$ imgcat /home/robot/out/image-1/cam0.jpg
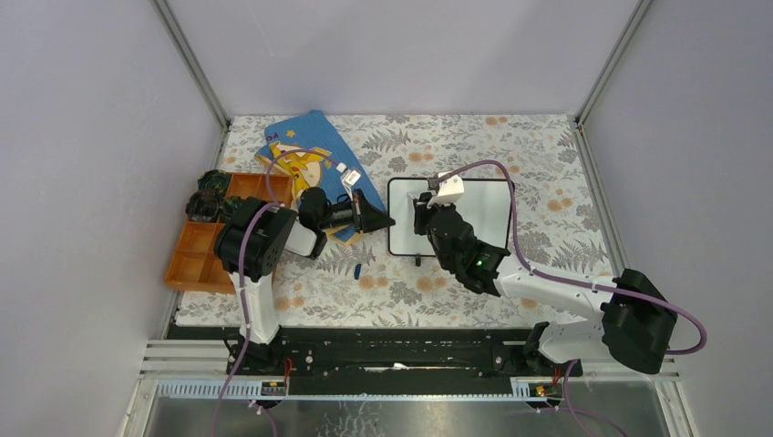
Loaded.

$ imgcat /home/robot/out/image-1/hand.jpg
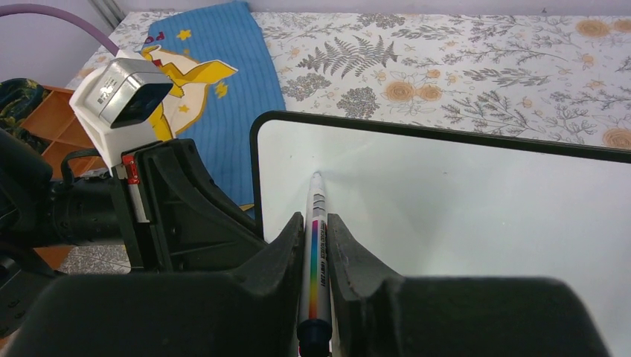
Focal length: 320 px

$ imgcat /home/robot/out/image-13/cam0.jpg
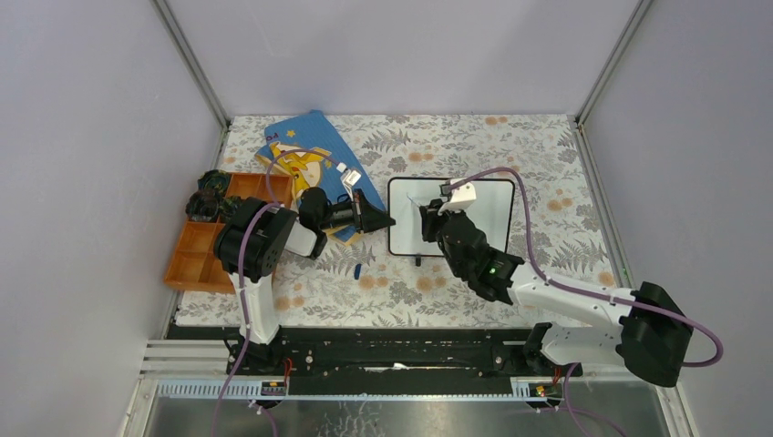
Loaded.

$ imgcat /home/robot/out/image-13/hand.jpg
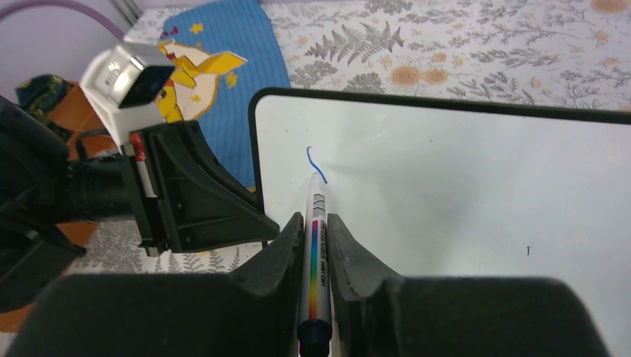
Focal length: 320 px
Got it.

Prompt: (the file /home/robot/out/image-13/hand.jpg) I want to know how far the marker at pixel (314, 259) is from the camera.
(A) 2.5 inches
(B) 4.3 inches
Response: (B)

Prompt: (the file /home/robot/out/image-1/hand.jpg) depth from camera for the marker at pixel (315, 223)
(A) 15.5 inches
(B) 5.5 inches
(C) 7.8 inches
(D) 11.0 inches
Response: (B)

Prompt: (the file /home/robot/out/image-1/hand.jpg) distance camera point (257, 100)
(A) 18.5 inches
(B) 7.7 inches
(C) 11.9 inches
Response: (A)

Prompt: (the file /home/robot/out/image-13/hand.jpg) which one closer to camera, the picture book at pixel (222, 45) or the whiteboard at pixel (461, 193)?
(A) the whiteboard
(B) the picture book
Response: (A)

